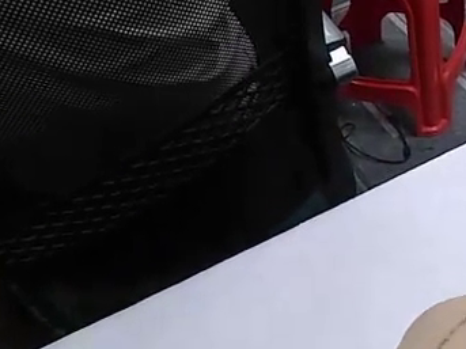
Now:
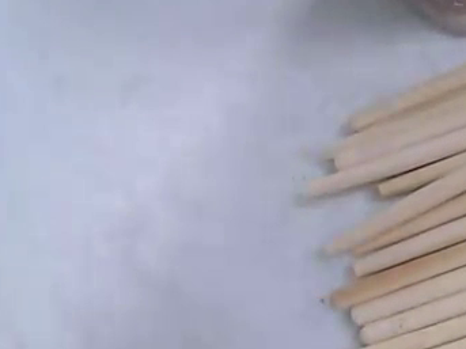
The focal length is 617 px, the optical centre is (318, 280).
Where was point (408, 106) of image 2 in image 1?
out of view
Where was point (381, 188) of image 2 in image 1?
out of view
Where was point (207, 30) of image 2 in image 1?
out of view
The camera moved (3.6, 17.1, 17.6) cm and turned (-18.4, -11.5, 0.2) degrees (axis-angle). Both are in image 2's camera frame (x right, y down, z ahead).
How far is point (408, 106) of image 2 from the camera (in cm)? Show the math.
Same point in image 1: out of view, so can't triangulate
Depth: about 14.5 cm
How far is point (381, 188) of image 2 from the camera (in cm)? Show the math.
Same point in image 1: out of view, so can't triangulate
Depth: about 14.3 cm
